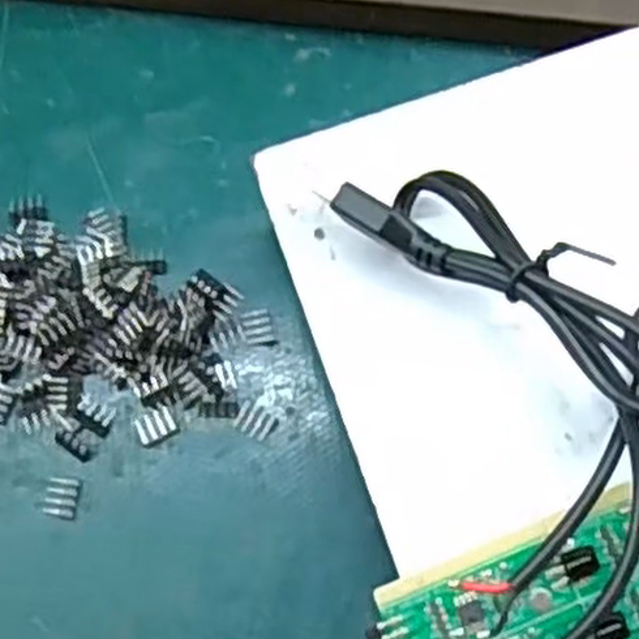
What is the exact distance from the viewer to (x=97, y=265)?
255 millimetres

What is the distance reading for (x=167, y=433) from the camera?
248mm

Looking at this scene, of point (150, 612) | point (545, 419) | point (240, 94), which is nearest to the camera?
point (545, 419)

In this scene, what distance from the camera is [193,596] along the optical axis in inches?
9.30

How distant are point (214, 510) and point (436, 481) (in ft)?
0.206

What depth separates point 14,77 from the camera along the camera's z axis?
283 mm

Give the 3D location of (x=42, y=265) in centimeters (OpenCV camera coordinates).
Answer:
(-7.3, -1.4, 25.5)

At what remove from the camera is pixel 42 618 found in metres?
0.236

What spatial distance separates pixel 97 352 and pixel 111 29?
4.08 inches

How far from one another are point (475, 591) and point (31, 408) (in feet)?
0.408

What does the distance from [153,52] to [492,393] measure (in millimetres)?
148

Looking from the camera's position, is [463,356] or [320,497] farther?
[320,497]

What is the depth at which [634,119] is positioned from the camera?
229mm

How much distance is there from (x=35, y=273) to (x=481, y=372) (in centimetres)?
12.0

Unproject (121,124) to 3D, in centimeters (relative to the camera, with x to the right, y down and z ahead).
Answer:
(-5.7, -5.7, 27.7)

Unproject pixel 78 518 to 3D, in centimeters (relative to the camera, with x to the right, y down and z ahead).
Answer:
(-6.0, 5.0, 24.3)

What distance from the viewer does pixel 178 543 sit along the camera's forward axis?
0.241 metres

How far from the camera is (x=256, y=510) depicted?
0.241 metres

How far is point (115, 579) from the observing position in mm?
239

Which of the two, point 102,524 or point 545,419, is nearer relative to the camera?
point 545,419

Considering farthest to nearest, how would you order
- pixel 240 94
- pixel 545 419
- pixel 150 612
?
1. pixel 240 94
2. pixel 150 612
3. pixel 545 419

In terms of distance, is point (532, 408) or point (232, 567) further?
point (232, 567)

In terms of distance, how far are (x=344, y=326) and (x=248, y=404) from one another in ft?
0.142
